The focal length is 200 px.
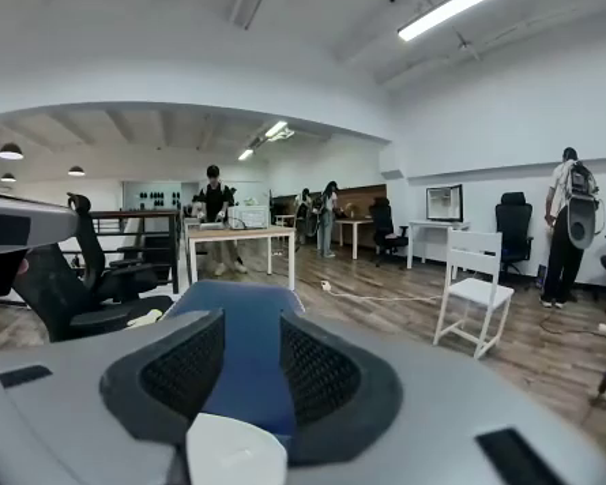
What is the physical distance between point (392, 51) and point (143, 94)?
325.1cm

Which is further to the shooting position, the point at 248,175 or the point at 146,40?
the point at 248,175

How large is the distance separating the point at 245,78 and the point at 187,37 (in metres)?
0.814

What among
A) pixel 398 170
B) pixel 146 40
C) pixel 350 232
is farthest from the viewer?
pixel 350 232

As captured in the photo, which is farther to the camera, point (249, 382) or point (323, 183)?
point (323, 183)

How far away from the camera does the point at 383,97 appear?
115.44 inches

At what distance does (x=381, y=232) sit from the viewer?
131.60 inches

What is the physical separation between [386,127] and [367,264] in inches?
87.93

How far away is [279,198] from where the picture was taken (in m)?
5.623

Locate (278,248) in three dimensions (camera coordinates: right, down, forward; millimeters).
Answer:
(-530, 142, 4515)

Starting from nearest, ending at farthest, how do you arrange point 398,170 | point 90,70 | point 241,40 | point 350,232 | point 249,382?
point 249,382
point 90,70
point 241,40
point 398,170
point 350,232

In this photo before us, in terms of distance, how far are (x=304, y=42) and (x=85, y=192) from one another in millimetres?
6228

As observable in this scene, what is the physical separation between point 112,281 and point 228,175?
443.8cm

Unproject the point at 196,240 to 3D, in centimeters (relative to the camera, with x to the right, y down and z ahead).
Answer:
(-93.8, 0.4, 167.3)

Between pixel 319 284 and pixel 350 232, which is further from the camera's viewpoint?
pixel 350 232

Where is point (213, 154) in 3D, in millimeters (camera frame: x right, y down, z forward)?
(-2313, -2290, 4678)

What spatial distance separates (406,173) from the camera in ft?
10.642

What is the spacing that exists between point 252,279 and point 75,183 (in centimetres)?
570.2

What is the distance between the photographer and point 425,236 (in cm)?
328.8

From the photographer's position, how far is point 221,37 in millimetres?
1449

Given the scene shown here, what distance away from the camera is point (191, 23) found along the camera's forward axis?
1228 mm

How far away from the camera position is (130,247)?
1414 millimetres

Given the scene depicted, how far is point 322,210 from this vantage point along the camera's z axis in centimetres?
388.3
